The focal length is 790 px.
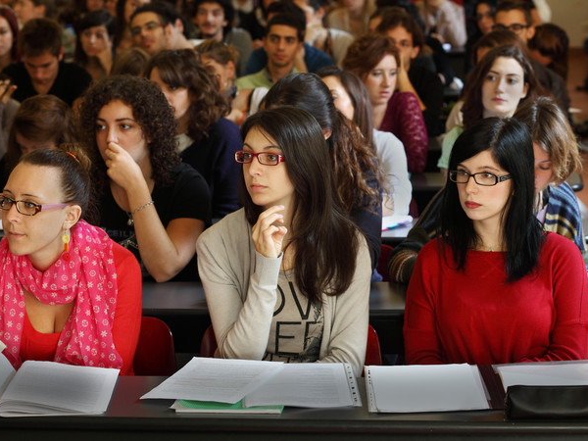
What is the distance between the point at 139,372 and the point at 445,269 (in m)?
0.90

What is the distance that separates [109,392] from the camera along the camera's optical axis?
1760 millimetres

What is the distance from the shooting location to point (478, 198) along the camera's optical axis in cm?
202

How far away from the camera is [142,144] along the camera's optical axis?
8.88 ft

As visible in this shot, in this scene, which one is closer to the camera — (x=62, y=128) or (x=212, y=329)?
(x=212, y=329)

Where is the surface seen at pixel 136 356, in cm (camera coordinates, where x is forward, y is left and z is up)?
(222, 44, -38)

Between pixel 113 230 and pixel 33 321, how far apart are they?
0.69 m

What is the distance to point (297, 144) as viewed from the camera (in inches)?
80.4

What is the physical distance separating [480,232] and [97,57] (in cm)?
461

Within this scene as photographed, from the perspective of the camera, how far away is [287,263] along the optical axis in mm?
2135

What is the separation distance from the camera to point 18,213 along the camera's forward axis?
6.63 feet

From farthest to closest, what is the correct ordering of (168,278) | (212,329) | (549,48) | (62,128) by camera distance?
1. (549,48)
2. (62,128)
3. (168,278)
4. (212,329)

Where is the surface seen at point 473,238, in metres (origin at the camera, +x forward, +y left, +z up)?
(2.10, -0.48, -0.05)

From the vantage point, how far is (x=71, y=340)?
204 cm

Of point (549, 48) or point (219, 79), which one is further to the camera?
point (549, 48)

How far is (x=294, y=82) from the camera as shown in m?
2.65

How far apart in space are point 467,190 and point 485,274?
0.74ft

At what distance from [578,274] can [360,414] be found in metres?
0.74

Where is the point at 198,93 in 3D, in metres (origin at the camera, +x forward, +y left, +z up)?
(3.50, 0.42, 0.56)

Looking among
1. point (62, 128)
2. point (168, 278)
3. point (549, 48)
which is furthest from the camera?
point (549, 48)

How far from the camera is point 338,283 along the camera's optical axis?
2.08m

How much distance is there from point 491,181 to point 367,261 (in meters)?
0.39

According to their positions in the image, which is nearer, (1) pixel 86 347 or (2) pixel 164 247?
(1) pixel 86 347
